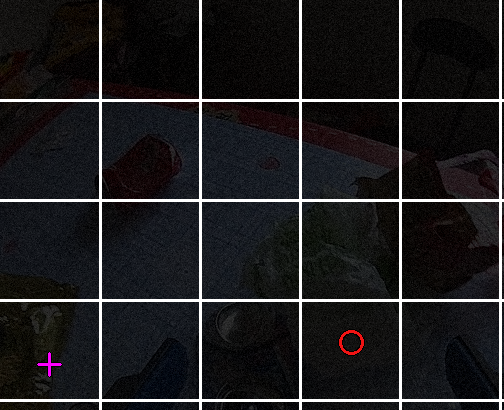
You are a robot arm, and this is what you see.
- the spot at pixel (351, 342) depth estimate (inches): 7.7
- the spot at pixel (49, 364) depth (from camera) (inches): 8.3
